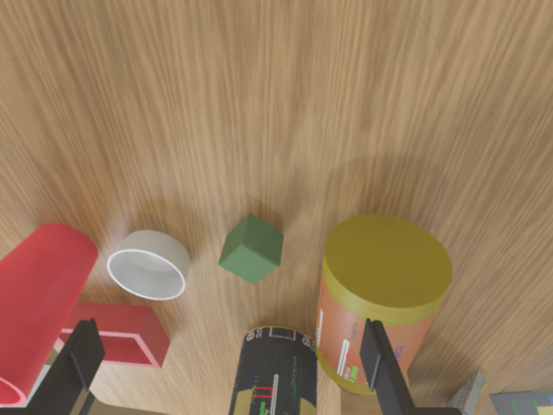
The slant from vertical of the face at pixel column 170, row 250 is 7 degrees.
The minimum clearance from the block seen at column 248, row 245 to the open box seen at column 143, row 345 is 12 centimeters.
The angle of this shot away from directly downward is 41 degrees.
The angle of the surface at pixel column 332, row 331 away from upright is 40 degrees.
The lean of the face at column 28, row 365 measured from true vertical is 6 degrees.
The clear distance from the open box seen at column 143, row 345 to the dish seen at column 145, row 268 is 5 centimeters.
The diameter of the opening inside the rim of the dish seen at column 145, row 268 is 5 centimeters.
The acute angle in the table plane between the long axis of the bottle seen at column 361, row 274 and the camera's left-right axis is 89 degrees.
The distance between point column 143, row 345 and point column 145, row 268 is 8 centimeters.
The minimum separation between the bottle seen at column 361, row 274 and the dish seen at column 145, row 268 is 9 centimeters.
